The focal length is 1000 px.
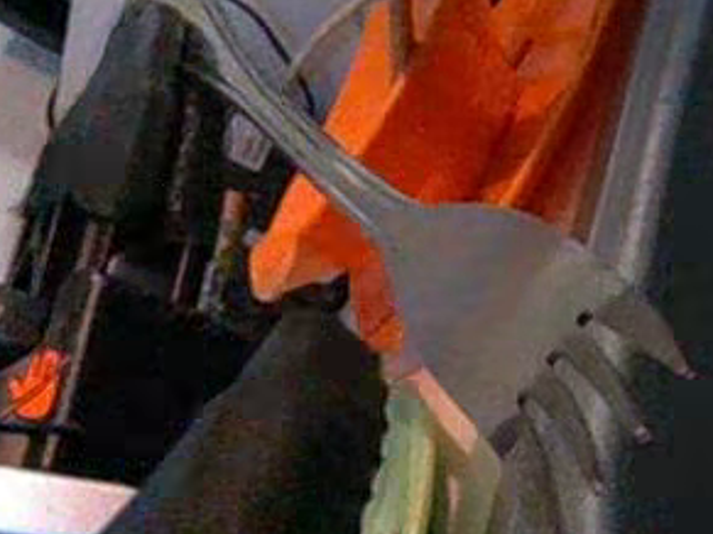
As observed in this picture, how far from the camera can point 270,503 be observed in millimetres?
73

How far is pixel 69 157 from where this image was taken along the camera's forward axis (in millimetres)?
210

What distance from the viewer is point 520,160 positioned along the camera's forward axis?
37.0 centimetres

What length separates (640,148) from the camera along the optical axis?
0.897 feet

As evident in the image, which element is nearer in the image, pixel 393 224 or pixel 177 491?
pixel 177 491

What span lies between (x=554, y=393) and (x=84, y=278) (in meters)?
0.097

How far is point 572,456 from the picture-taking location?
113 millimetres

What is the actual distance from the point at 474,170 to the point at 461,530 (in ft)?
0.563

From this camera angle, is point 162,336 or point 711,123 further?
point 711,123

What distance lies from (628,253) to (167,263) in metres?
0.117

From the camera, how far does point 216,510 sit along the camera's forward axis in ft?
0.235

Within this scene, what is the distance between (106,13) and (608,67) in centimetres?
50.2

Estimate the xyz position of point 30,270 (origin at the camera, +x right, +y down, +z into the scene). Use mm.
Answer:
(-62, 1, 201)

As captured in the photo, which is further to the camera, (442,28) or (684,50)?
(442,28)

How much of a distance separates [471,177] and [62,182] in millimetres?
213

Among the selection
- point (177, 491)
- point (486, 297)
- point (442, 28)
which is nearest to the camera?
point (177, 491)

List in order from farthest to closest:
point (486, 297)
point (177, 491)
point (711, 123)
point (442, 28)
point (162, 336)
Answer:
point (442, 28)
point (711, 123)
point (162, 336)
point (486, 297)
point (177, 491)

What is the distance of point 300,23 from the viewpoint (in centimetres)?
67.8

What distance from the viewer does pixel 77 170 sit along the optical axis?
208mm

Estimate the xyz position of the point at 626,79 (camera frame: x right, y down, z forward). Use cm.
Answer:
(8.5, -6.0, 30.3)

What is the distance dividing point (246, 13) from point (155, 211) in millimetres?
509

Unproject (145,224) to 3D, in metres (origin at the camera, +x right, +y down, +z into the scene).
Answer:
(-0.041, -0.009, 0.206)

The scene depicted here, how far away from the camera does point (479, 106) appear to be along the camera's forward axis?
1.261ft
